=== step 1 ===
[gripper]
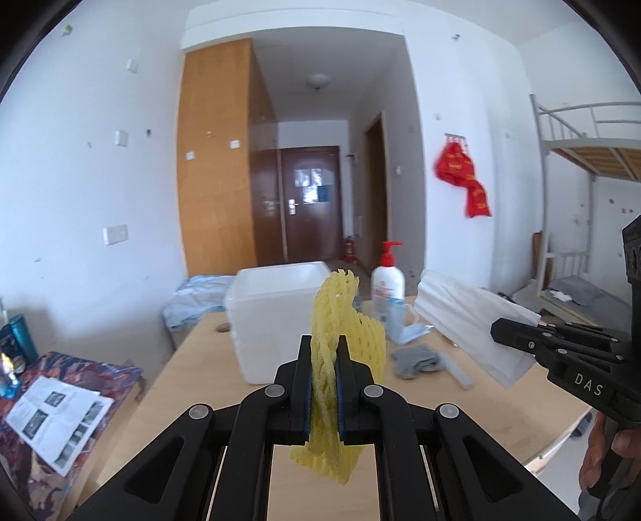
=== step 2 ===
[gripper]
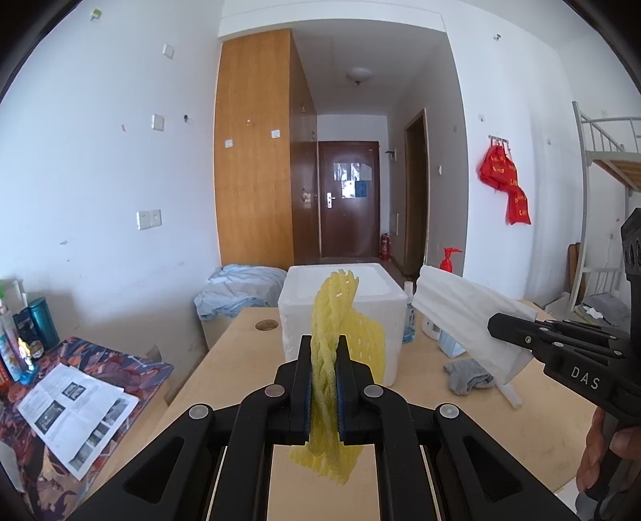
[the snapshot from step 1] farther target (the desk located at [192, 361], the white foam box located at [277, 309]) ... the desk
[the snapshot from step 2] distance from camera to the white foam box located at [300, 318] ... 12.5 in
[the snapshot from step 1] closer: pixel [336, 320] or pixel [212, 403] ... pixel [336, 320]
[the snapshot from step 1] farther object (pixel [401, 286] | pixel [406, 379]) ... pixel [401, 286]
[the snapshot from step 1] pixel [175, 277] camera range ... 60.7 in
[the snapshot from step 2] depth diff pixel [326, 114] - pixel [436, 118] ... 72.1 in
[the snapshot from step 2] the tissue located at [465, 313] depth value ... 7.0 in
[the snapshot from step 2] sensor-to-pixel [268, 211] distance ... 66.4 in
